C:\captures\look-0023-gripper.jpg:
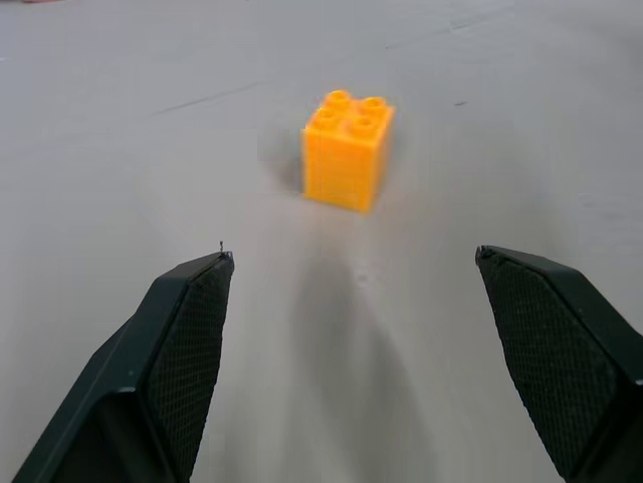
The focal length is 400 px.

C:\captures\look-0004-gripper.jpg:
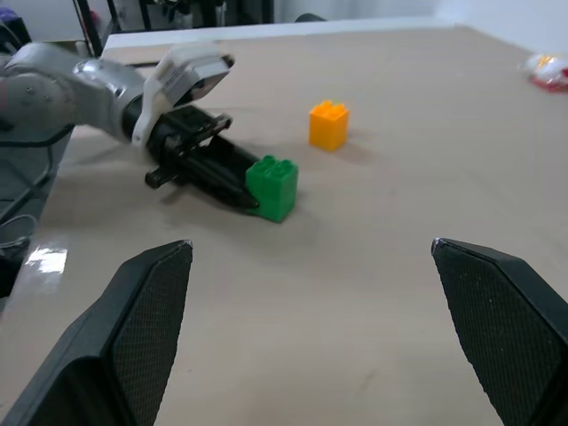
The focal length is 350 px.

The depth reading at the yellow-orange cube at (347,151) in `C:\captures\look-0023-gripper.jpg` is 165 millimeters.
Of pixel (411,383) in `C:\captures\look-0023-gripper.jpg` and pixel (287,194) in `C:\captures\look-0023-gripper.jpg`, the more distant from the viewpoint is pixel (287,194) in `C:\captures\look-0023-gripper.jpg`.
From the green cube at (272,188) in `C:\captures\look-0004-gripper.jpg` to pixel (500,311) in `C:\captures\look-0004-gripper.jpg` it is 210 millimeters.
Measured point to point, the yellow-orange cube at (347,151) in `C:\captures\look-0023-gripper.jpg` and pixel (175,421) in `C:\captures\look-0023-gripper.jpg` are 126 millimeters apart.
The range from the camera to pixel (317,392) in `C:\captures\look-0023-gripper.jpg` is 136 millimeters.
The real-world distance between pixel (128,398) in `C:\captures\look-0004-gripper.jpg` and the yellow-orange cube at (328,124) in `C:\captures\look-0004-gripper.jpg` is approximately 332 millimeters.
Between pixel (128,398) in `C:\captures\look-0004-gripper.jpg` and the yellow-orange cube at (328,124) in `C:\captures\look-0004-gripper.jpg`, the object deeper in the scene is the yellow-orange cube at (328,124) in `C:\captures\look-0004-gripper.jpg`.
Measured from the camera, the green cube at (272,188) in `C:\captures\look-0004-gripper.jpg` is 273 millimeters away.
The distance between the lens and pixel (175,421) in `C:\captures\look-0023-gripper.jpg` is 64 millimeters.
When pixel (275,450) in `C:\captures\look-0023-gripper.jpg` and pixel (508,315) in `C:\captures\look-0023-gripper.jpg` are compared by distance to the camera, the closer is pixel (508,315) in `C:\captures\look-0023-gripper.jpg`.
